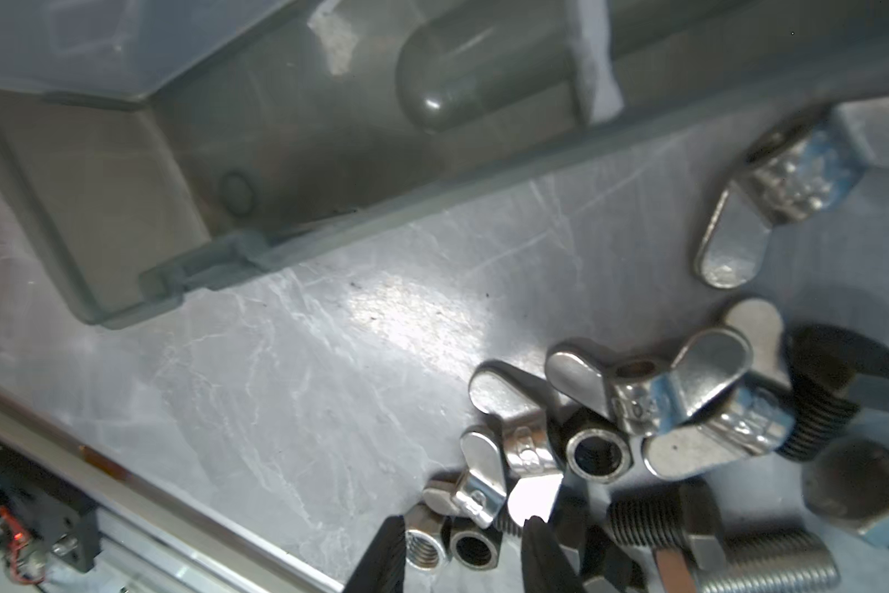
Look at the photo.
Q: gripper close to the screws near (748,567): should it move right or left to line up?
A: right
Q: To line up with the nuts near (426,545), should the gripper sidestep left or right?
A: left
